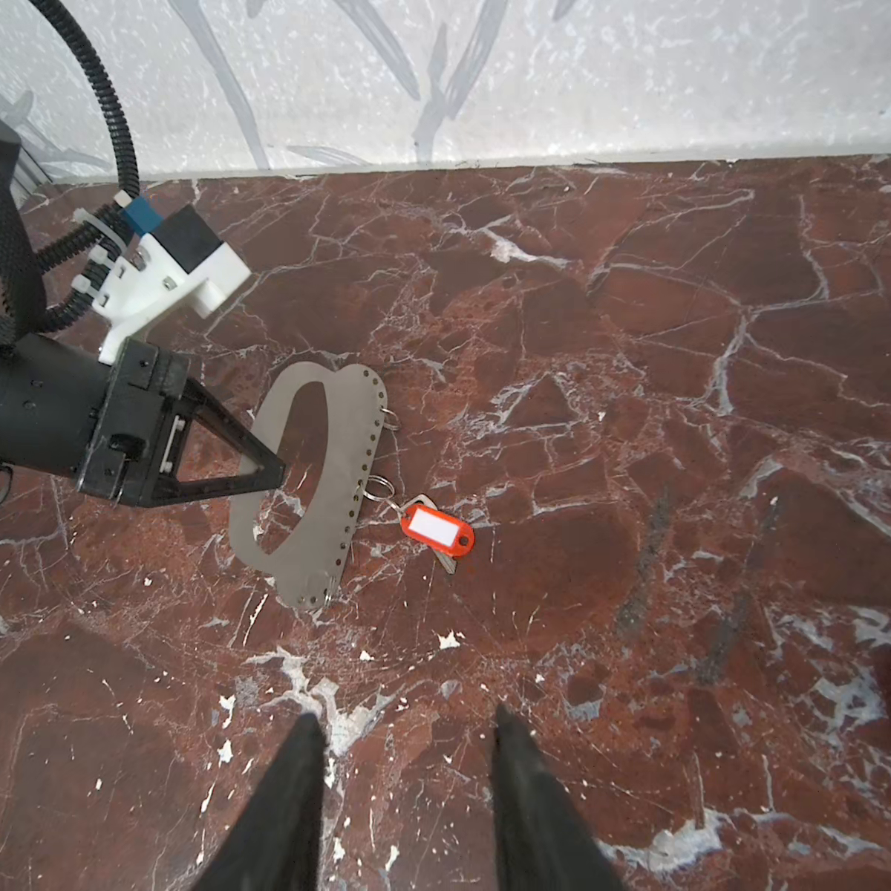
[INFO] TCP lateral offset to the small red tag at (435, 528): Right: 1.0 inches.
[INFO] jaw tips to the flat grey plate at (333, 465) forward along the tool axis: 10.2 inches.
[INFO] lateral correction for the flat grey plate at (333, 465): Left: 1.8 inches.
[INFO] the small red tag at (435, 528) forward separation from fingertips along the approach axis: 7.8 inches.
